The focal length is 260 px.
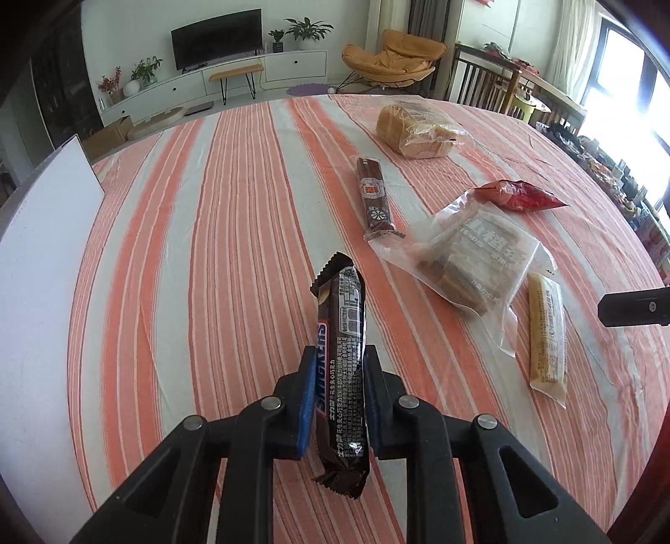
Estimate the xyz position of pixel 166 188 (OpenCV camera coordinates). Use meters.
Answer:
(-0.178, -0.102, 0.209)

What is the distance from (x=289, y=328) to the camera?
0.140 metres

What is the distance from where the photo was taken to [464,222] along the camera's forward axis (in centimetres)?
17.1

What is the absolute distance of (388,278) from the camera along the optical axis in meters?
0.161

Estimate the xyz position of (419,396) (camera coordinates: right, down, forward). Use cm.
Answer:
(4.2, 5.7, 12.2)

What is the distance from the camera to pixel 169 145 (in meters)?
0.267

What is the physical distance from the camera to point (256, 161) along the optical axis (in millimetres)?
231

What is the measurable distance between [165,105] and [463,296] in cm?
280.0

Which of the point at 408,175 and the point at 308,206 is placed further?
the point at 408,175

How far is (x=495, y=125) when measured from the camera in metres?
0.382

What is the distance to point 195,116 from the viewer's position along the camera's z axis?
1562mm

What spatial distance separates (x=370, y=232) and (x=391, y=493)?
6.13 inches

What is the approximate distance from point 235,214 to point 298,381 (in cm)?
15.0

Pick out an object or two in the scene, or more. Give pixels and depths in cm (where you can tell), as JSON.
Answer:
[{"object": "red foil packet", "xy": [521, 197], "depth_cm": 20.1}, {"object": "pale yellow stick pack", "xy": [547, 335], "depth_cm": 12.9}, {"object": "slim brown stick snack", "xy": [374, 195], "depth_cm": 18.0}, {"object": "white board", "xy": [38, 268]}, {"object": "striped tablecloth", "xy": [189, 251], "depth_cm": 16.5}]

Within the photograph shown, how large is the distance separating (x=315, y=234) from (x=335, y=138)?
160 millimetres

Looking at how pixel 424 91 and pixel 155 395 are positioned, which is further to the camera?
pixel 424 91

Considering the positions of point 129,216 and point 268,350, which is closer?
point 268,350

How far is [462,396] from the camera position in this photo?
4.81 inches
